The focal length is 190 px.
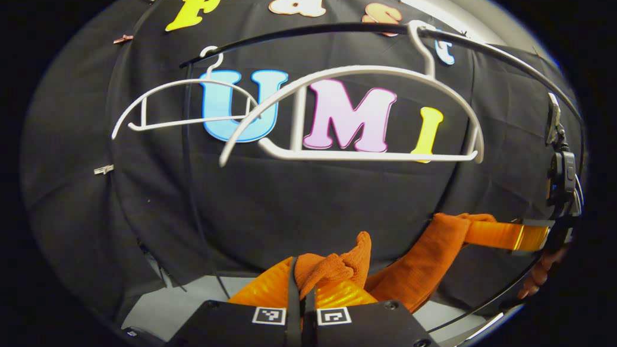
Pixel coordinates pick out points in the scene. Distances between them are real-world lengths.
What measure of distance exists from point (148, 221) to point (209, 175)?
0.547 m

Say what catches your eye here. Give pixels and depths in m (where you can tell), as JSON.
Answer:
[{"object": "orange garment", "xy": [415, 256]}, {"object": "rail", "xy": [302, 30], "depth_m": 0.190}]

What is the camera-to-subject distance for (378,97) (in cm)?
65.6

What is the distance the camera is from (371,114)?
2.234ft

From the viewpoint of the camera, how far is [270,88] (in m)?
0.606

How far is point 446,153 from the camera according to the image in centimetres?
81.0

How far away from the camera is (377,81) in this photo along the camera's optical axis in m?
0.636

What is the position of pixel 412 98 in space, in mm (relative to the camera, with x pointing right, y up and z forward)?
(461, 372, 682)

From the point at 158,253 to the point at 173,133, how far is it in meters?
0.886

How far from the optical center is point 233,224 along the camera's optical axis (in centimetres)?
79.9

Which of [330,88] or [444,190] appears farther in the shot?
[444,190]

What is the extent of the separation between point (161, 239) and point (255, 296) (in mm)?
1124

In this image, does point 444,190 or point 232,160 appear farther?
point 444,190

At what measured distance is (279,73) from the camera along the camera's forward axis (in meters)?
0.589

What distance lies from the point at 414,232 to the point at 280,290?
1.185 m

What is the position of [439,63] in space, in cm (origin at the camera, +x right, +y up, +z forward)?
(67.1, 62.3, 62.3)

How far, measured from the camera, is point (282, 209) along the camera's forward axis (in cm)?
79.9

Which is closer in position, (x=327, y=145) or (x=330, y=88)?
(x=330, y=88)
